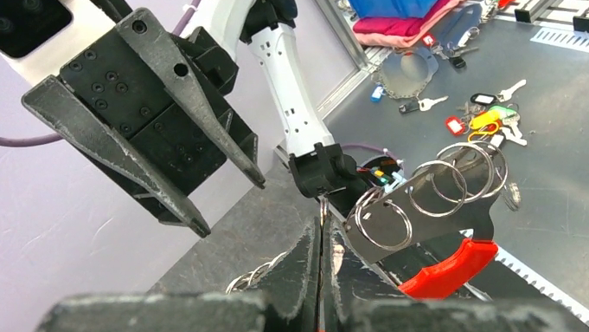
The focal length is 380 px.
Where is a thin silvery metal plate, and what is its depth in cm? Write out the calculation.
Location: (406, 69)
Edges: (387, 95), (425, 47)
Size in the image = √((425 - 387)² + (95 - 47)²) = 61 px
Real size ≈ 13.7 cm
Depth = focal length · real size / size in the image = 380 · 13.7 / 61 = 85.3 cm
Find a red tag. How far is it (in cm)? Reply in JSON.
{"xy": [455, 126], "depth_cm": 63.3}
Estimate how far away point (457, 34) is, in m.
0.773
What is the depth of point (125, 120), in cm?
22.2
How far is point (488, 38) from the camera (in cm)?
72.2
